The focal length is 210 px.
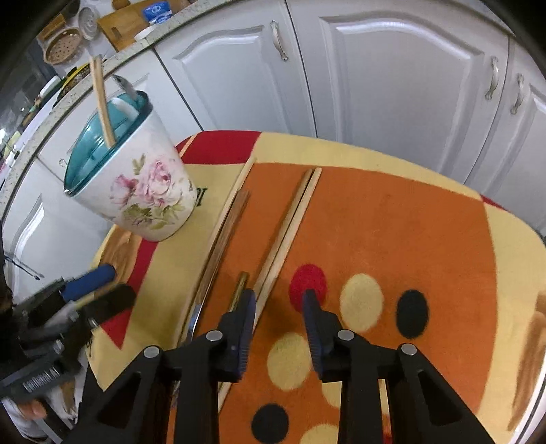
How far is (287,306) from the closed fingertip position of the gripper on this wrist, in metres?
0.021

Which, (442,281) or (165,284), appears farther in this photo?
(165,284)

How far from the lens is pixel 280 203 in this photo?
188 millimetres

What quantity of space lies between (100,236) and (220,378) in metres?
0.657

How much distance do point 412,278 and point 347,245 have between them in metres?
0.057

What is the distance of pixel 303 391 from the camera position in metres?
0.115

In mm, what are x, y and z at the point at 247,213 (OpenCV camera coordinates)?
(-26, -27, 193)

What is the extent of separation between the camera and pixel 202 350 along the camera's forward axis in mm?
68

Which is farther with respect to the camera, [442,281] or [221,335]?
[442,281]

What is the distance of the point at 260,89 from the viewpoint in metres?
0.451

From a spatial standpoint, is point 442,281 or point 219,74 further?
point 219,74

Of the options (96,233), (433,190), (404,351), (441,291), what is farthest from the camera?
(96,233)

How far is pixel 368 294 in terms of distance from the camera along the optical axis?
0.134 meters

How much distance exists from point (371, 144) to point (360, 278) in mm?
470

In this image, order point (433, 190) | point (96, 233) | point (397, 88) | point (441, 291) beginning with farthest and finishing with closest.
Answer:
point (96, 233), point (397, 88), point (433, 190), point (441, 291)

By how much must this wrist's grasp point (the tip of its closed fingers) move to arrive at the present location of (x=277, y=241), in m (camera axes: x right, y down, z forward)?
(0.001, -0.037, 0.038)

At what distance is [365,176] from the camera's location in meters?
0.177

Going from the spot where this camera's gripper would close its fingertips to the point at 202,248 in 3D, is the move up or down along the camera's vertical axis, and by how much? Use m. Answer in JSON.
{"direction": "up", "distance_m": 0.031}

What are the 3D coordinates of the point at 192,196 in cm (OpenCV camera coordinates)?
(-8.9, -5.0, 21.3)

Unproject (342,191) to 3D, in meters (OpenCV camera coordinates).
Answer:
(0.060, -0.046, 0.177)

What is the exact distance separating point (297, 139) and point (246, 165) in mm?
68

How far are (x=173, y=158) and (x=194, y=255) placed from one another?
9.6 centimetres

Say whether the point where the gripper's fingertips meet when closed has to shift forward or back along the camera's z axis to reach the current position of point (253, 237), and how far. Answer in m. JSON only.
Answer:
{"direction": "forward", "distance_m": 0.050}

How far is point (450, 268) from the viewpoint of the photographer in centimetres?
12.1

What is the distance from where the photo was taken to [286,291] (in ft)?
0.496

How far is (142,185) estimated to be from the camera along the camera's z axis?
0.475 ft

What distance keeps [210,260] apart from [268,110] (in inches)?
20.38
